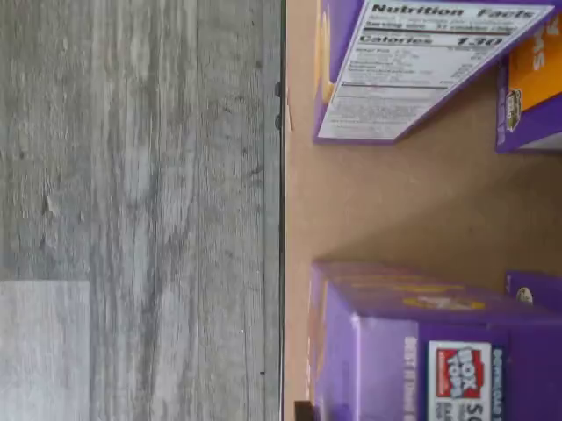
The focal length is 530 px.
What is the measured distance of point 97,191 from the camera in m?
0.377

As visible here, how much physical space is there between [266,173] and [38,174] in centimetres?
16.1

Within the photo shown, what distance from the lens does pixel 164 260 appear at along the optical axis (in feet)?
1.238

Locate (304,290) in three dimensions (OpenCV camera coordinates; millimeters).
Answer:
(9, 41, 308)

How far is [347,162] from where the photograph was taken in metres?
0.309

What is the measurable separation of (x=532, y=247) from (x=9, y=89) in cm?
36.3

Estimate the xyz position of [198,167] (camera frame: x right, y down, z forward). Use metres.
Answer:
(-0.064, -0.037, 0.379)

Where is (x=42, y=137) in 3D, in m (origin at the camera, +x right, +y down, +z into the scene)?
(-0.174, -0.059, 0.377)

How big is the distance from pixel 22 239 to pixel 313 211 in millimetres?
214

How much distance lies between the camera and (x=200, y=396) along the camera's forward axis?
1.232ft

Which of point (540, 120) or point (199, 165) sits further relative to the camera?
point (199, 165)

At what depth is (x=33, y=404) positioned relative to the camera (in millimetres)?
375

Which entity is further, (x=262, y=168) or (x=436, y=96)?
(x=262, y=168)

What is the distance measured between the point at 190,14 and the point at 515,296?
0.933ft

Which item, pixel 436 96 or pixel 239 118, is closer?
pixel 436 96

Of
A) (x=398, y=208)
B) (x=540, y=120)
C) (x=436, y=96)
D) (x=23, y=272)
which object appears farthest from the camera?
(x=23, y=272)

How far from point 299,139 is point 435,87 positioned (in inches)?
5.37

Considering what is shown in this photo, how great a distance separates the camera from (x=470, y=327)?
0.110 metres

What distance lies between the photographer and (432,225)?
0.309m

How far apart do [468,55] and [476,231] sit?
0.178 m

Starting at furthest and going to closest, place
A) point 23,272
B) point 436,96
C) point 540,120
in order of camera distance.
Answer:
1. point 23,272
2. point 540,120
3. point 436,96

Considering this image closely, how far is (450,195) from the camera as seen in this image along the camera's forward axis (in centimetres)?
30.9

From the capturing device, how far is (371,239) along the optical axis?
0.309 m
